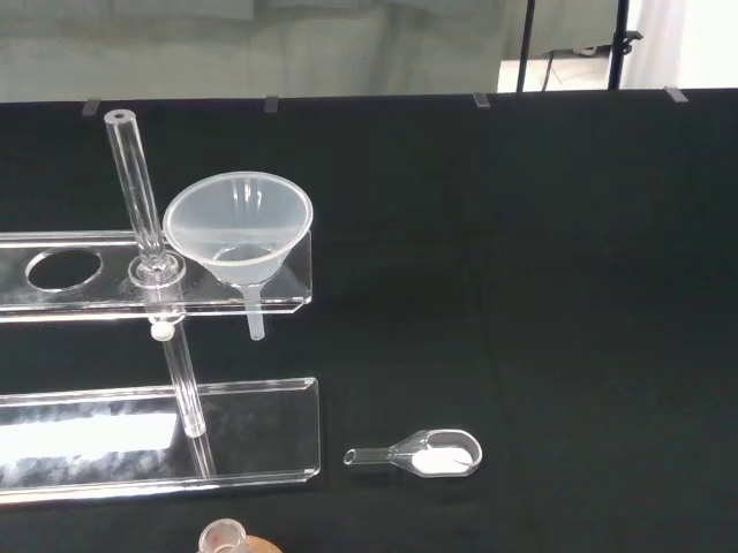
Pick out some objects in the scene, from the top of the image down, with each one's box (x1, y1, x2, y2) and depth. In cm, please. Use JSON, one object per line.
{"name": "clear acrylic funnel stand", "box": [0, 109, 321, 503], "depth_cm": 46.1}
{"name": "clear plastic funnel", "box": [164, 172, 312, 340], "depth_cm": 46.1}
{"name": "clear glass scoop", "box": [344, 429, 482, 478], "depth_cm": 55.5}

